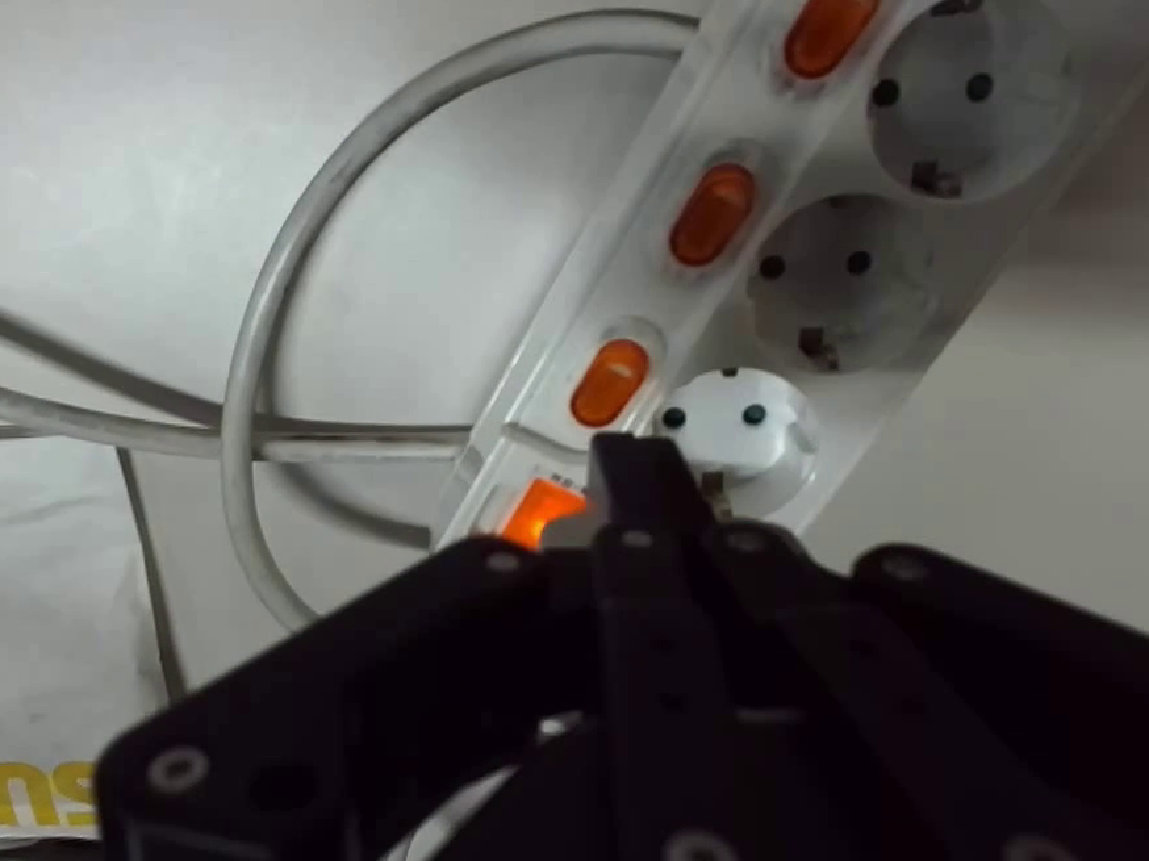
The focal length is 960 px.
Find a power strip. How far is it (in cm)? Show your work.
Location: (924, 54)
Edge pixels: (666, 86), (968, 315)
Apparent size = sqrt((968 - 666)**2 + (315 - 86)**2) = 379 px
True size ~ 8.0 cm
Distance = focal length * true size / apparent size = 960 * 8.0 / 379 = 20.3 cm
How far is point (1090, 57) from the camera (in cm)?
18.1
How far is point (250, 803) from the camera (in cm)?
8.5
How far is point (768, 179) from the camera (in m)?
0.195
